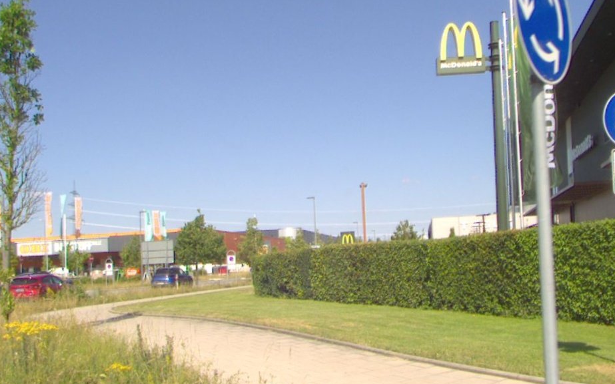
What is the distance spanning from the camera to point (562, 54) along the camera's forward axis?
3316mm

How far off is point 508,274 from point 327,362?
5.54m

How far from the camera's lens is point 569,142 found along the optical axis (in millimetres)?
39658

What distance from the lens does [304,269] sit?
66.4 feet

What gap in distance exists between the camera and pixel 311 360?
8.71 meters

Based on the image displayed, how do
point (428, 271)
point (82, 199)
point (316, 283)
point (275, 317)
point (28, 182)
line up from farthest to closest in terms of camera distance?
point (82, 199)
point (316, 283)
point (428, 271)
point (275, 317)
point (28, 182)

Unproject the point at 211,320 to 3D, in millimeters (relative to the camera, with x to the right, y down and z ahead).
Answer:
(-2115, 2727, 14209)

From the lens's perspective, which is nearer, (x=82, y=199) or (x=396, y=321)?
(x=396, y=321)

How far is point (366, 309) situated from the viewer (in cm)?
1577

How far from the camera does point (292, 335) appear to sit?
1123cm

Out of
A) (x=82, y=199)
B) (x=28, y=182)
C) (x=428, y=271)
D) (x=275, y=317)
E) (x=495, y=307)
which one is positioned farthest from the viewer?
(x=82, y=199)

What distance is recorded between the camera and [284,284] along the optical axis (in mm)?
21677

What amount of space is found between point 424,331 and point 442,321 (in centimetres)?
143

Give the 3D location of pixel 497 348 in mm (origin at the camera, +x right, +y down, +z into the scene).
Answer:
(2582, 2050, 8806)

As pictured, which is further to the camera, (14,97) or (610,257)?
(14,97)

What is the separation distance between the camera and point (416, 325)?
11849 millimetres

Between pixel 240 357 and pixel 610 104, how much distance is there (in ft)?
18.5

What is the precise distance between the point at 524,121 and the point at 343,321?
483 inches

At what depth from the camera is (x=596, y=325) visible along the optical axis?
35.8ft

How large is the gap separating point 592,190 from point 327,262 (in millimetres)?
18118

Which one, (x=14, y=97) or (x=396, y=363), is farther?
(x=14, y=97)

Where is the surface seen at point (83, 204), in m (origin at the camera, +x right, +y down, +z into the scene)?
(-24.95, 1.40, 72.45)

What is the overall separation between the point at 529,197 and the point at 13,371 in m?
21.7
